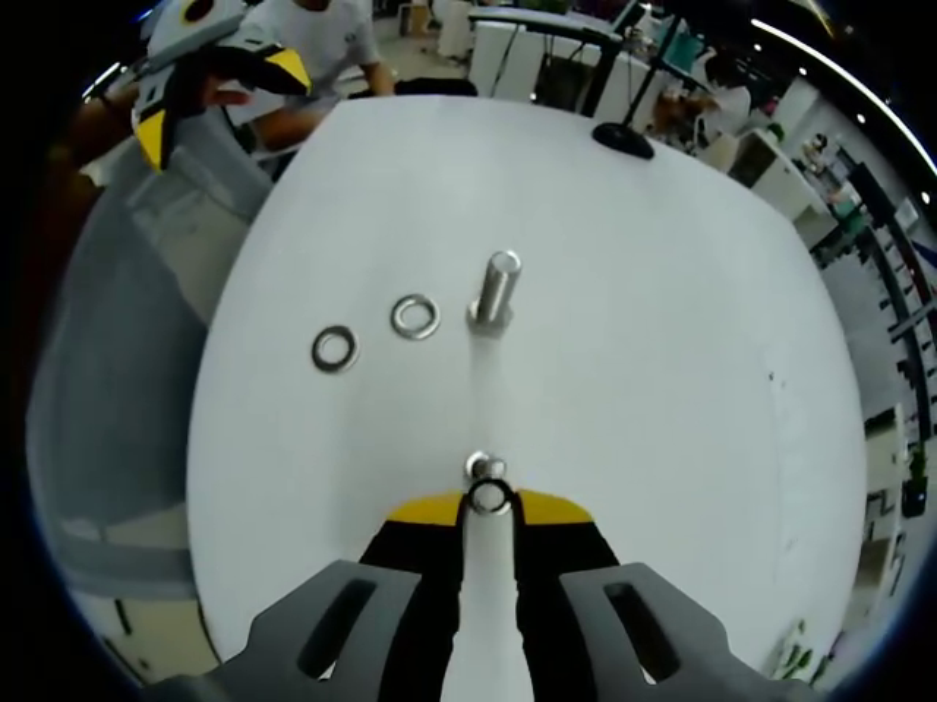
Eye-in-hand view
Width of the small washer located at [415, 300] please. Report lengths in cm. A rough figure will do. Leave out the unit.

3

